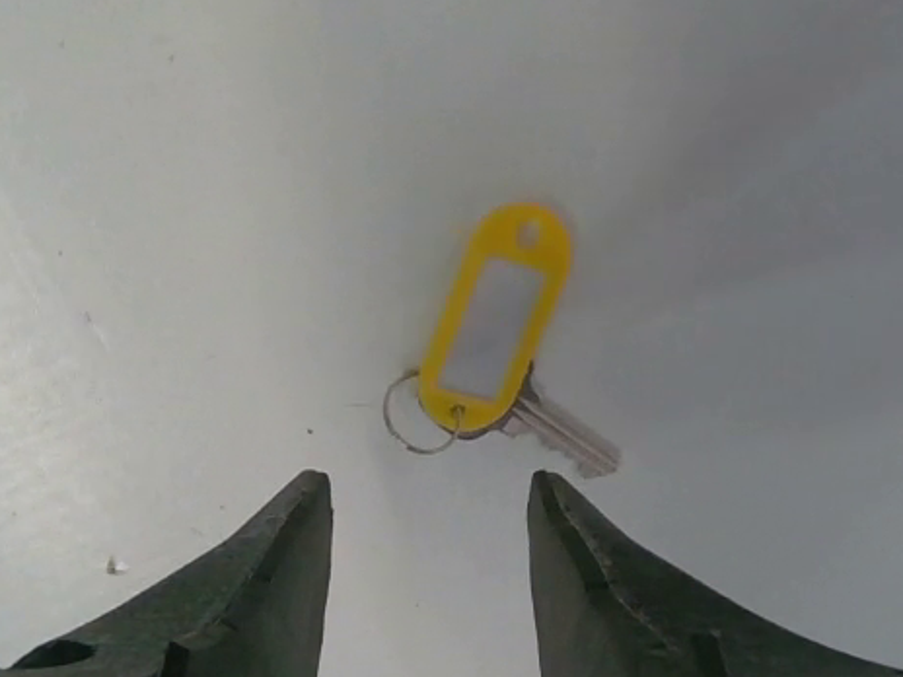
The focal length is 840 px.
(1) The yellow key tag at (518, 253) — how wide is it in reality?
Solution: 2.2 cm
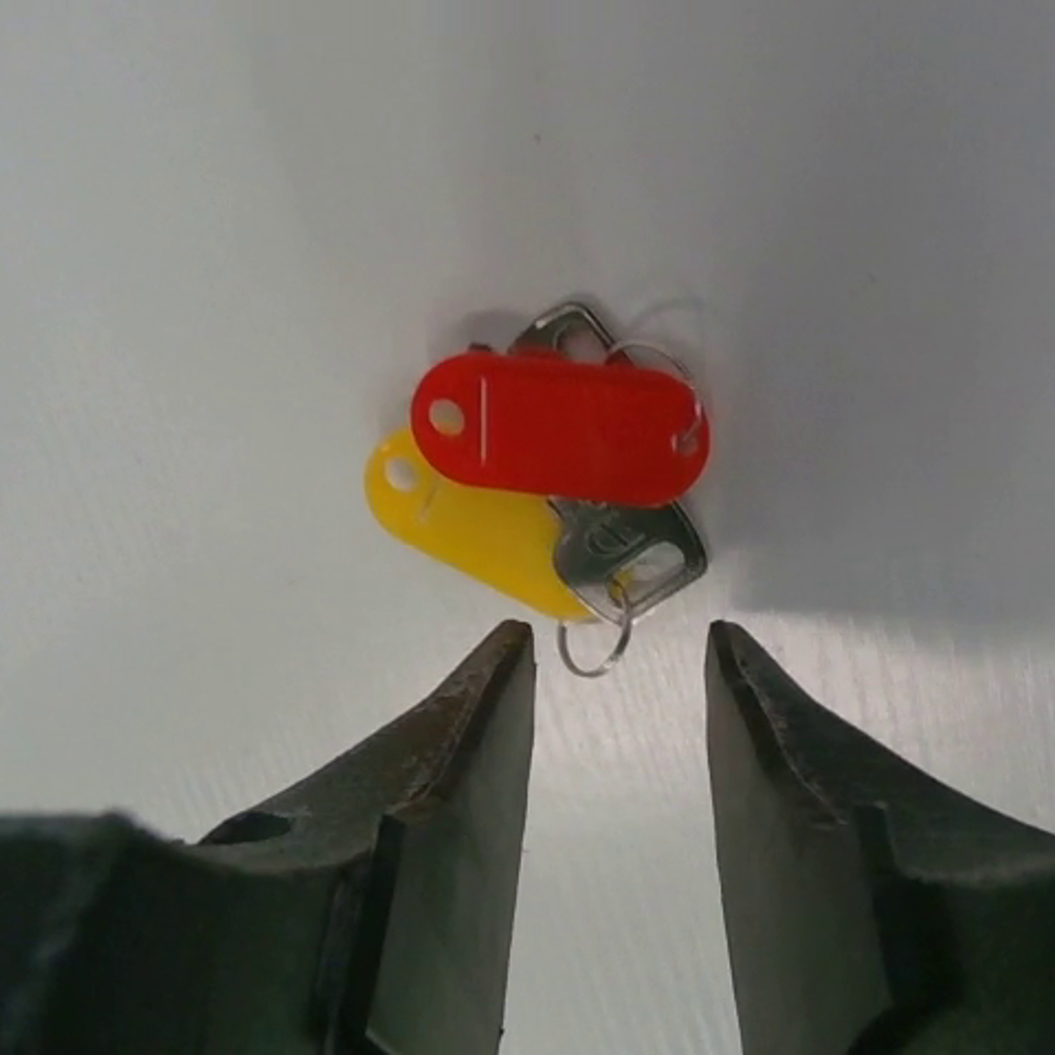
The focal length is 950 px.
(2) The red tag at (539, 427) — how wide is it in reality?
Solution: 2.2 cm
